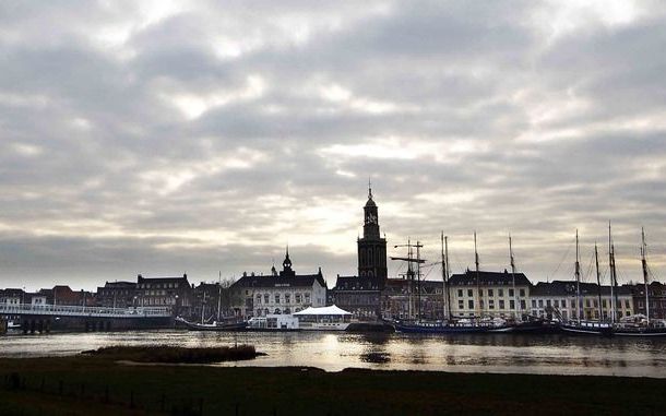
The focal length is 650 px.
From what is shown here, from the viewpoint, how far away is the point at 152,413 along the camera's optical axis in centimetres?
3100

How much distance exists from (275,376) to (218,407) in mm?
14332

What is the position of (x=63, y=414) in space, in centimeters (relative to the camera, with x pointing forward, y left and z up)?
(2938, 1208, -926)

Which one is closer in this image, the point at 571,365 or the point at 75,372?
the point at 75,372

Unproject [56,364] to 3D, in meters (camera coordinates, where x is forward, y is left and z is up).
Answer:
(56.38, 23.85, -13.45)

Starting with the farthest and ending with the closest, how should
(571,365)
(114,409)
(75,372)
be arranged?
1. (571,365)
2. (75,372)
3. (114,409)

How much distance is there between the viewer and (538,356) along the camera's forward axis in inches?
2849

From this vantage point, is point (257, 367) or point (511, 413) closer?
point (511, 413)

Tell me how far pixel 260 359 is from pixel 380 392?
1232 inches

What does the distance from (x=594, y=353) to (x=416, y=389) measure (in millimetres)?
47118

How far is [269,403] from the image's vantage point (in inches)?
1385

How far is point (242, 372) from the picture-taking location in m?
50.1

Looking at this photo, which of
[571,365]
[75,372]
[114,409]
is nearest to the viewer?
[114,409]

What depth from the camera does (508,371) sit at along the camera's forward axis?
53.7 metres

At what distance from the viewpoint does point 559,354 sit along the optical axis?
250 feet

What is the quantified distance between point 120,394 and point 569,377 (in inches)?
1209

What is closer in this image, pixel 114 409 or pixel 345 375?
pixel 114 409

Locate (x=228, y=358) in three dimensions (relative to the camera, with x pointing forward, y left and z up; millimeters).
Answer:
(68062, 10847, -15674)

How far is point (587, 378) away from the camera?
151 feet

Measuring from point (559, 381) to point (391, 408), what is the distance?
16232 millimetres

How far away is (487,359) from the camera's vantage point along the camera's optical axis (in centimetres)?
6781

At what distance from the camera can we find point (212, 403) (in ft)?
114

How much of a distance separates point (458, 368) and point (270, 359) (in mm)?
20815
